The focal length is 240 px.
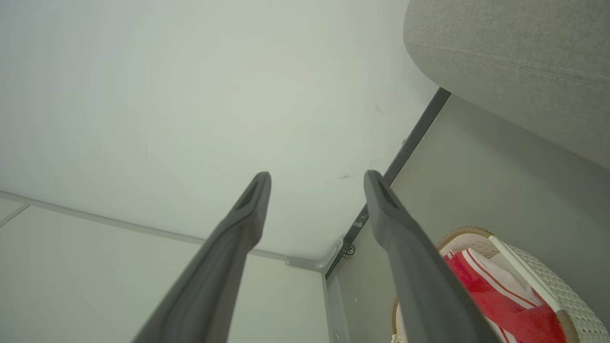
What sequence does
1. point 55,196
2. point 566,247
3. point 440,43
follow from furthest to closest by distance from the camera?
1. point 55,196
2. point 566,247
3. point 440,43

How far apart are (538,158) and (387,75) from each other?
43.3 centimetres

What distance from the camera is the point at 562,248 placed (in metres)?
0.397

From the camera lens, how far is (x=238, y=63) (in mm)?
660

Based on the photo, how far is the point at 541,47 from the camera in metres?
0.180

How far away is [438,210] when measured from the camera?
2.257 feet

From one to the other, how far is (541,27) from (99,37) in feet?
2.937

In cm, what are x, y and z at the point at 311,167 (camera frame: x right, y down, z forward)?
(2.1, -8.1, 87.7)

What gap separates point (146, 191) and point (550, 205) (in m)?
1.189

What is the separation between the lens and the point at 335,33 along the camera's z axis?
63.1 centimetres

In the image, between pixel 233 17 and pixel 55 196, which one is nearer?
pixel 233 17

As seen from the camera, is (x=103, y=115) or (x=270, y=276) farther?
(x=270, y=276)

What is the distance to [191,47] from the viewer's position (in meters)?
0.627

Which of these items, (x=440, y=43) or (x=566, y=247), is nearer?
(x=440, y=43)

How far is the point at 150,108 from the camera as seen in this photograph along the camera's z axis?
2.365 feet

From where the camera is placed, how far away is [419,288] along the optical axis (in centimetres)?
6.5

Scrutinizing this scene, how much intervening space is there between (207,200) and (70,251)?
530mm

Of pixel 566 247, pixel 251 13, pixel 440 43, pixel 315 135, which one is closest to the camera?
pixel 440 43

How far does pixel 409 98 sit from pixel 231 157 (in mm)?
628

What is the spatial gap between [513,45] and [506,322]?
0.372 m

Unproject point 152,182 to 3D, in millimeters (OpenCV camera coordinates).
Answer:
(-582, -26, 888)

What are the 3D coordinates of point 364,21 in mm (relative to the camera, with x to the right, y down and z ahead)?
(156, -448, 619)

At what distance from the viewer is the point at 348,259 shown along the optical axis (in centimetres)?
110.6
